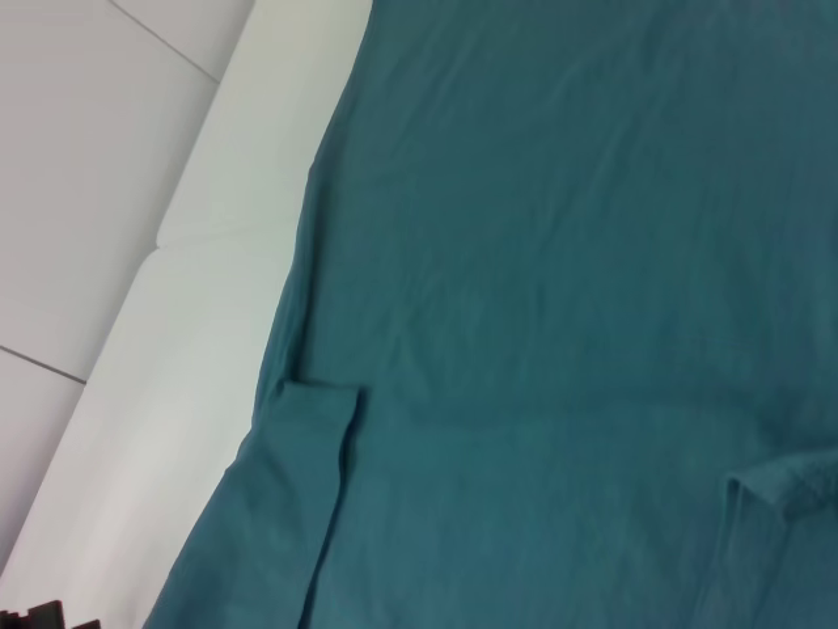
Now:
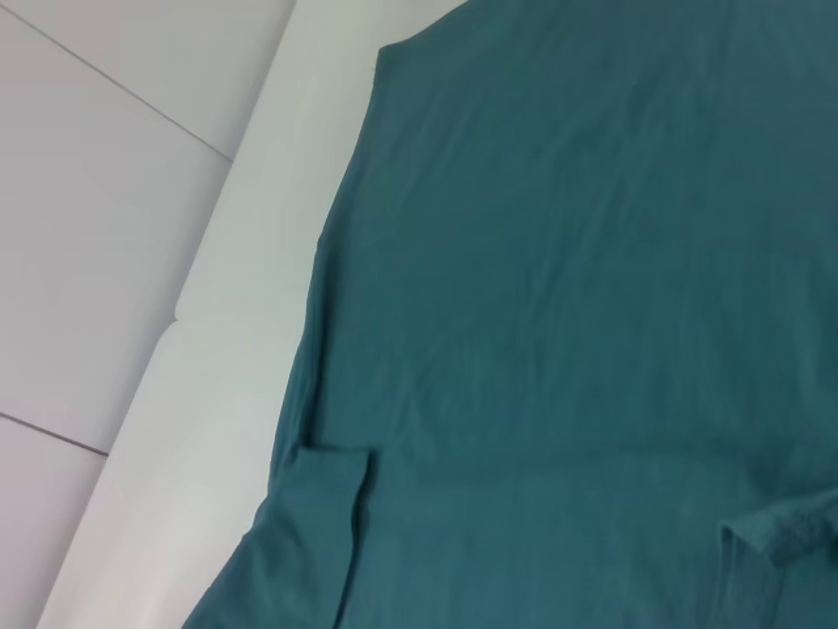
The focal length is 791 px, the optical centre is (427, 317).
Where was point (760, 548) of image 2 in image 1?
[771, 500]
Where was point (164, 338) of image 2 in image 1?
[145, 266]
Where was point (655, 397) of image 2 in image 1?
[661, 344]
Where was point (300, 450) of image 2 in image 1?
[286, 384]
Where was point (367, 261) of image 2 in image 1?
[361, 193]
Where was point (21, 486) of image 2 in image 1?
out of view
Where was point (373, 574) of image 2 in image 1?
[359, 512]
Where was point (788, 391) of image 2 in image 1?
[804, 341]
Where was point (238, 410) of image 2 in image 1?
[222, 342]
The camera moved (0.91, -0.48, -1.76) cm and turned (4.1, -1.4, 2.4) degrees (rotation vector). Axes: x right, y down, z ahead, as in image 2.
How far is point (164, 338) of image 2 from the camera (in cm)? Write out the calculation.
Match in image 1: (145, 266)
Lens distortion: small
Corrected for the turn = (145, 266) rotated by (-4.1, 1.4, -2.4) degrees = (166, 334)
Parallax in y = 334 − 338 = -4 px, too small to triangulate
Depth ≈ 88.8 cm
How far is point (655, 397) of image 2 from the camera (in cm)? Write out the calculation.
Match in image 1: (661, 344)
Lens distortion: small
Corrected for the turn = (661, 344) rotated by (-4.1, 1.4, -2.4) degrees = (685, 391)
Parallax in x = 685 − 655 = 30 px
Pixels from centre = 685 − 427 = 258 px
Depth = (focal length × move right − pixels from centre × move ahead) / parallax = (791 × 0.91 − 258 × (-1.76)) / 30 = (719.81 − (-454.08)) / 30 = 1173.89 / 30 = 39.1 cm
